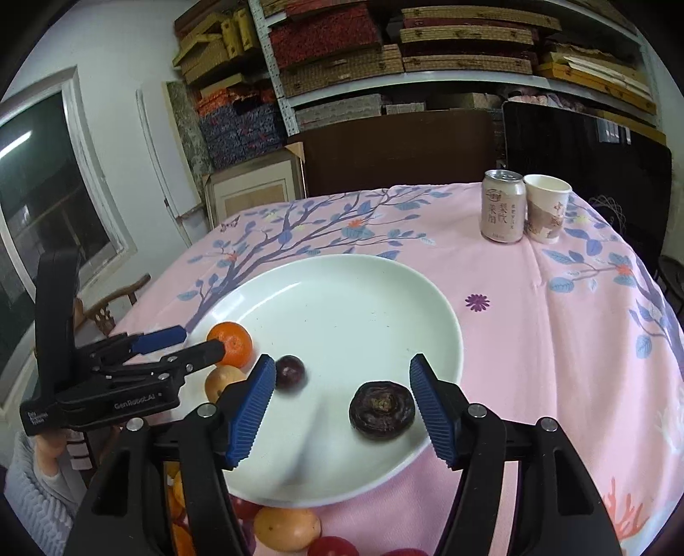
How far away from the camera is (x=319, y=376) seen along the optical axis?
0.21 meters

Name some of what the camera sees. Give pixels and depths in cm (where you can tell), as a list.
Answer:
- small dark plum [290,371]: 19.9 cm
- drink can [502,205]: 27.5 cm
- pale yellow fruit [222,381]
- wrinkled dark fruit [381,409]: 15.3 cm
- white plate [342,300]: 27.8 cm
- paper cup [546,209]: 25.5 cm

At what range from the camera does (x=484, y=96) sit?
74.6 centimetres

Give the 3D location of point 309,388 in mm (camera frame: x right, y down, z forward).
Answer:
(-28, 79, 205)

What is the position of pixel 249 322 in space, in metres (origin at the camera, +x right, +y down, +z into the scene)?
(-0.107, 0.034, 0.282)

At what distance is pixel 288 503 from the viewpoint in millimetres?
110

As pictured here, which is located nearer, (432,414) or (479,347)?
(432,414)

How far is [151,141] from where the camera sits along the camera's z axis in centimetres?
93.1

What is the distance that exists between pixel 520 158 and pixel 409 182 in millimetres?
481

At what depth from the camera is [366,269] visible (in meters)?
0.28

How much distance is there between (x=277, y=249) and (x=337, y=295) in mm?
188

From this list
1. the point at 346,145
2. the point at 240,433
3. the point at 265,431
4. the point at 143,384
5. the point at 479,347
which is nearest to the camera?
the point at 240,433

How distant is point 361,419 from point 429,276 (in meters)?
0.19

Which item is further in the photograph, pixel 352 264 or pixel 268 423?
pixel 352 264

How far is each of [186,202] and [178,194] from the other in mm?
77

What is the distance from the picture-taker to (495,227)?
0.30 meters

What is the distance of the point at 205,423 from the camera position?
0.07 m

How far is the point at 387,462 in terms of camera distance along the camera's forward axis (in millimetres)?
128
